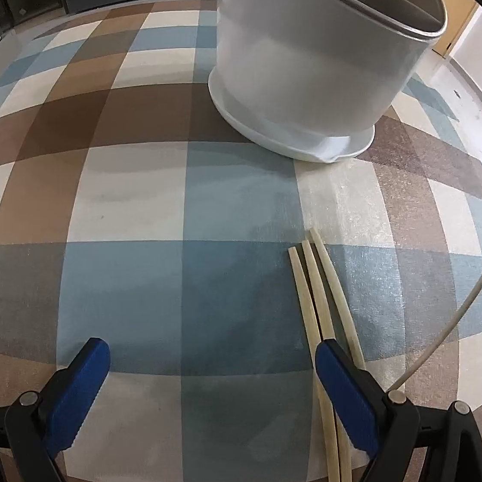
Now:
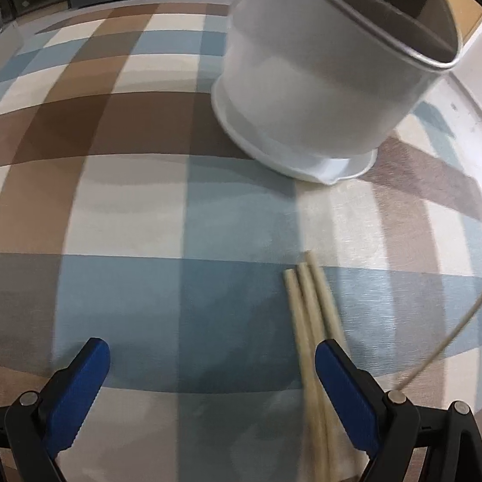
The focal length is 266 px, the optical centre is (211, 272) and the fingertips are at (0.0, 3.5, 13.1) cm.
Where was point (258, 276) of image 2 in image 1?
[261, 256]
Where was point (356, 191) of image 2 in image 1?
[358, 170]
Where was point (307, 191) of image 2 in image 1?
[307, 171]
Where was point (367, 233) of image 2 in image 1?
[371, 211]
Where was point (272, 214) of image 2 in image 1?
[273, 194]
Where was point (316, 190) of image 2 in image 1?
[317, 169]
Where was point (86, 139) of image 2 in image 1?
[88, 133]
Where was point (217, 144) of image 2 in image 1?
[216, 130]
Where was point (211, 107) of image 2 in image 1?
[210, 96]
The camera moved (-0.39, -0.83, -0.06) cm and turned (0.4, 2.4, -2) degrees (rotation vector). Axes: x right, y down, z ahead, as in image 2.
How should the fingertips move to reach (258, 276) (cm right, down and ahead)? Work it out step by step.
In image 1: (261, 256)
Lens distortion: small
Corrected for the turn = (261, 256) rotated by (-0.4, -2.4, 2) degrees = (250, 260)
Shift in y = 260 - 276 = -16 px
Pixels from centre = 260 - 272 = -12 px
Depth = (focal length × move down - pixels from centre × move ahead) / shift = (266 × (-0.83) - (-12) × (-0.06)) / (-16) = (-220.78 - 0.72) / (-16) = -221.5 / (-16) = 13.8 cm
Right of the camera = (x - centre x) × depth / focal length = (258 - 211) × 13.8 / 266 = 2.4 cm
Down from the camera = (y - centre y) × depth / focal length = (276 - 272) × 13.8 / 266 = 0.2 cm
Offset = (right, down, depth) - fingertips = (2.4, 0.2, 13.8) - (0.0, 3.5, 13.1) = (2.4, -3.3, 0.7) cm
Would closing now pinch that exact spot? no
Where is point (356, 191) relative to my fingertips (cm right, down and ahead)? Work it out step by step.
In image 1: (358, 170)
Lens distortion: too large to triangulate
Depth by eye ≈ 15.2 cm
Right of the camera ≈ 9.6 cm
Down from the camera ≈ -5.4 cm
Offset = (right, down, depth) - fingertips = (9.6, -5.4, 15.2) - (0.0, 3.5, 13.1) = (9.6, -8.9, 2.1) cm
Would closing now pinch that exact spot? no
